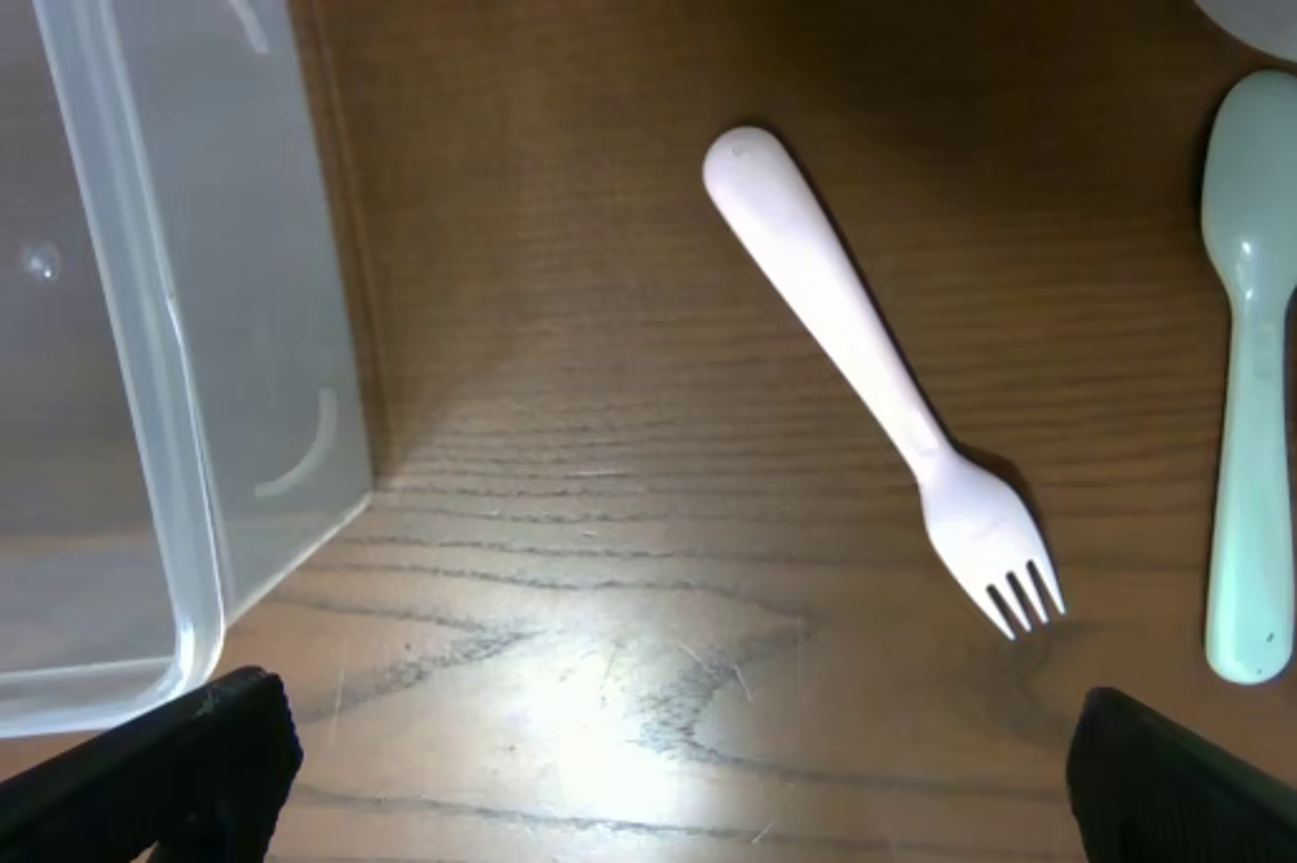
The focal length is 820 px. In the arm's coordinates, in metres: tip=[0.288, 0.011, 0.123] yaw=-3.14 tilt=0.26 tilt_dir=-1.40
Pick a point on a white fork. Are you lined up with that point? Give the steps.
White fork: pixel (987, 540)
Spot straight below the gripper: (695, 491)
Error right in the picture ≈ 0.078 m
Error up in the picture ≈ -0.010 m
Picture right, in the arm's axes = (cos(yaw), sin(yaw)) = (cos(-3.14), sin(-3.14)) = (-1.000, -0.002)
Picture up, in the arm's axes = (-sin(yaw), cos(yaw)) = (0.002, -1.000)
Move = error right × picture right + error up × picture up = 0.078 × (-1.000, -0.002) + (-0.010) × (0.002, -1.000) = (-0.078, 0.010) m
Goal = tip + move = (0.288, 0.011) + (-0.078, 0.010) = (0.210, 0.021) m
Distance to move = √((-0.078)² + 0.010²) = 0.079 m
Lined up (within 0.02 m)? 0.079 ≥ 0.02, so no
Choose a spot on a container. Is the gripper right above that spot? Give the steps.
Container: pixel (121, 467)
Spot straight below the gripper: (695, 491)
Error right in the picture ≈ -0.171 m
Error up in the picture ≈ 0.004 m
Picture right, in the arm's axes = (cos(yaw), sin(yaw)) = (cos(-3.14), sin(-3.14)) = (-1.000, -0.002)
Picture up, in the arm's axes = (-sin(yaw), cos(yaw)) = (0.002, -1.000)
Move = error right × picture right + error up × picture up = -0.171 × (-1.000, -0.002) + 0.004 × (0.002, -1.000) = (0.171, -0.004) m
Goal = tip + move = (0.288, 0.011) + (0.171, -0.004) = (0.459, 0.007) m
Distance to move = √(0.171² + (-0.004)²) = 0.171 m
Lined up (within 0.02 m)? 0.171 ≥ 0.02, so no
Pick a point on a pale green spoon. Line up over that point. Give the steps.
Pale green spoon: pixel (1275, 154)
Spot straight below the gripper: (695, 491)
Error right in the picture ≈ 0.139 m
Error up in the picture ≈ 0.089 m
Picture right, in the arm's axes = (cos(yaw), sin(yaw)) = (cos(-3.14), sin(-3.14)) = (-1.000, -0.002)
Picture up, in the arm's axes = (-sin(yaw), cos(yaw)) = (0.002, -1.000)
Move = error right × picture right + error up × picture up = 0.139 × (-1.000, -0.002) + 0.089 × (0.002, -1.000) = (-0.139, -0.089) m
Goal = tip + move = (0.288, 0.011) + (-0.139, -0.089) = (0.149, -0.078) m
Distance to move = √((-0.139)² + (-0.089)²) = 0.165 m
Lined up to begin with (within 0.02 m)? 0.165 ≥ 0.02, so no
